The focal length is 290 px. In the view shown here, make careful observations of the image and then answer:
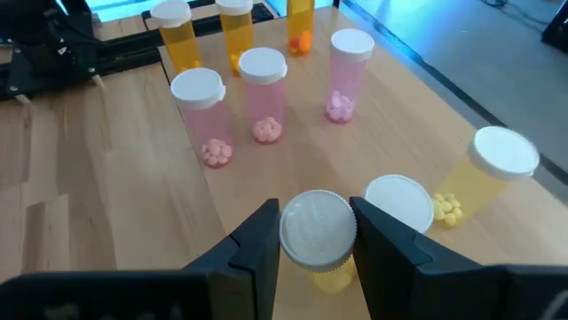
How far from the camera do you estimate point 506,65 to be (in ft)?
6.270

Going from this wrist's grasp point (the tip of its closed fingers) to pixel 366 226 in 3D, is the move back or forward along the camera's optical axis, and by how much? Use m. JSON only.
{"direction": "back", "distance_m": 0.025}

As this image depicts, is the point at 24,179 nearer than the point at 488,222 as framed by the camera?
No

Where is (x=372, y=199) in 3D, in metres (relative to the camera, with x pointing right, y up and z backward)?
(0.031, -0.015, -0.110)

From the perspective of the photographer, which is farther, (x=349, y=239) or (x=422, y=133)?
(x=422, y=133)

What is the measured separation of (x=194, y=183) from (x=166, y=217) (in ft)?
0.171

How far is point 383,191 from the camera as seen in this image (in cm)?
11.2

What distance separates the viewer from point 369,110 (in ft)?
0.744

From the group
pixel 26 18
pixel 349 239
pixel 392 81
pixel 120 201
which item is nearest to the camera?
pixel 349 239

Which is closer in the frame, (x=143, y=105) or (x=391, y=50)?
(x=143, y=105)

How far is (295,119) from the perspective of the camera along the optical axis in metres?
0.220

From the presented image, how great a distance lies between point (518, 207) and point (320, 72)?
0.175 metres

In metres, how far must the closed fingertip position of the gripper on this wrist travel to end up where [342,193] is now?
0.077

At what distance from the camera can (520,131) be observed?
5.126 feet

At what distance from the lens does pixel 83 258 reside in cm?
30.2

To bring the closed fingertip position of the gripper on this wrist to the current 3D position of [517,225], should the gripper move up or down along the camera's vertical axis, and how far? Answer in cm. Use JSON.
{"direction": "down", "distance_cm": 2.0}

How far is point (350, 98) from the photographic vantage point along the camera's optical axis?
0.202 metres

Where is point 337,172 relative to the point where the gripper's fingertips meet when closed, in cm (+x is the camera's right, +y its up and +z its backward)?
(2.1, 1.1, -8.3)

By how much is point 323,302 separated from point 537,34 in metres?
2.886

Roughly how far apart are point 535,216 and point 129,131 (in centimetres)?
45.2

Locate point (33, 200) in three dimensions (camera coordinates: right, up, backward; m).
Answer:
(-0.307, -0.048, -0.341)

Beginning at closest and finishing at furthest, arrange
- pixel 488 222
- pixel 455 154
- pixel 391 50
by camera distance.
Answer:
1. pixel 488 222
2. pixel 455 154
3. pixel 391 50

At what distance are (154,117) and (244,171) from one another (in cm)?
29.6

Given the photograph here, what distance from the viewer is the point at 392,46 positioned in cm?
203.2

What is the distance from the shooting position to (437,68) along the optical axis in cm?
188.0

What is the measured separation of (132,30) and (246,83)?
53.5 centimetres

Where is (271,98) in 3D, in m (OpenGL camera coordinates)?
(-0.011, 0.036, -0.170)
